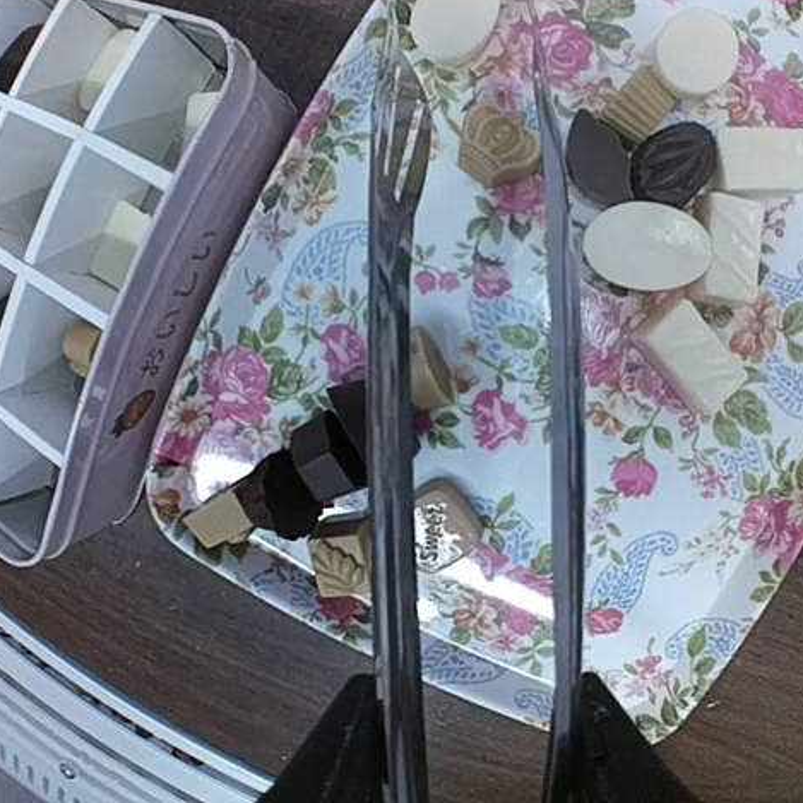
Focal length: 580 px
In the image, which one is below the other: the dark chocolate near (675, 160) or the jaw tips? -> The jaw tips
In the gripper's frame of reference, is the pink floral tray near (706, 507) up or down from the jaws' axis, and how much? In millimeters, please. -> 26 mm down
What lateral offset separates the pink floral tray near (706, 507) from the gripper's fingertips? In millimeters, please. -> 81 mm to the right
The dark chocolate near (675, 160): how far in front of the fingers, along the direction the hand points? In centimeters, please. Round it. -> 11 cm
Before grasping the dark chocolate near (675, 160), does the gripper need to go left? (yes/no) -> No
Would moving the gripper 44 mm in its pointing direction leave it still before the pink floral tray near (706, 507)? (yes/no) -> Yes
